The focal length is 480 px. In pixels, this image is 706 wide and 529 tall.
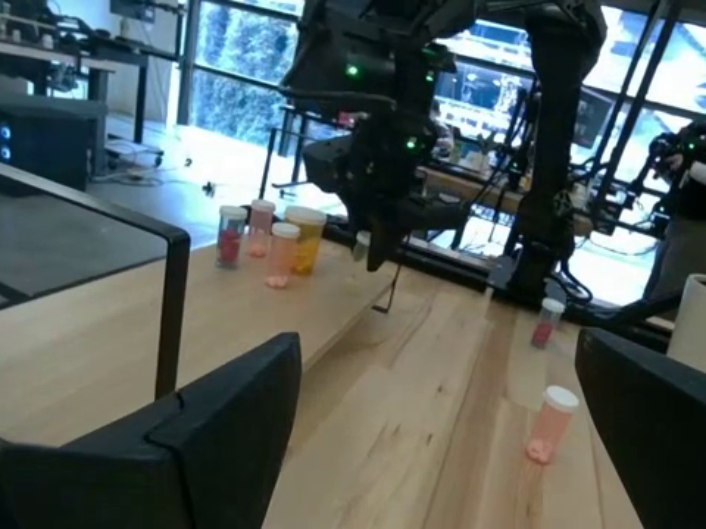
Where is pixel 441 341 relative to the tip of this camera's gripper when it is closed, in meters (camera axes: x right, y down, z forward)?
(0.085, 0.070, 0.440)

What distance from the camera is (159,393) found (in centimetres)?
20.9

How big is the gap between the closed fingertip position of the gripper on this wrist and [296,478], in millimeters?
249

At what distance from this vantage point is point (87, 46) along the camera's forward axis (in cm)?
331.4

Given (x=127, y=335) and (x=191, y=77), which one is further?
(x=191, y=77)

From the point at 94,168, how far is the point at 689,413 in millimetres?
3897

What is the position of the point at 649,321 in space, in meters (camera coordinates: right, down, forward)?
(0.462, 0.088, 0.701)

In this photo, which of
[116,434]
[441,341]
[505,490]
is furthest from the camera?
[441,341]

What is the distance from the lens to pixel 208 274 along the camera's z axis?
1.599ft

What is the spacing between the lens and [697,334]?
1.707 feet

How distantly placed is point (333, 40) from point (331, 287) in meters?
0.248

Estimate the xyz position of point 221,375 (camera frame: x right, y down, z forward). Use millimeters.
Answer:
(-22, 19, 83)

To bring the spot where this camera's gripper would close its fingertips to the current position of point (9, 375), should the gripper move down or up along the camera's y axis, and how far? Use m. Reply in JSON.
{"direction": "down", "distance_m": 0.045}

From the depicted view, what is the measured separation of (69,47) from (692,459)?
3.877m

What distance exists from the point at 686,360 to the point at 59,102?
3719 mm

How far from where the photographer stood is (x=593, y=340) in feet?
0.313

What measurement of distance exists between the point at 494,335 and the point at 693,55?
3.559 m

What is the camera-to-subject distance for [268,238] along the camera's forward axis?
0.557 m

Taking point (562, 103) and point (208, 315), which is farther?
point (562, 103)

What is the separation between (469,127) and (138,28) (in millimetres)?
2561

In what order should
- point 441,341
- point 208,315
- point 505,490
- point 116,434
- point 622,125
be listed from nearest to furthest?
point 116,434 < point 505,490 < point 208,315 < point 441,341 < point 622,125

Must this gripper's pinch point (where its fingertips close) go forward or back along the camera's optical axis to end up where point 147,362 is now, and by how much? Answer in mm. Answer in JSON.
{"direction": "forward", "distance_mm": 222}

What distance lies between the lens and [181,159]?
3.945m

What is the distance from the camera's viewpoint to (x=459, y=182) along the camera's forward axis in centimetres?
203.2

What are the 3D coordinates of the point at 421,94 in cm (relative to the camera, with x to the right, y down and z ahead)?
(6.0, -14.8, 41.2)

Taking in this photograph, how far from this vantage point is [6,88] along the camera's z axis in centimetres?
306.2

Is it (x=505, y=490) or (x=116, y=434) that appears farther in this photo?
(x=505, y=490)
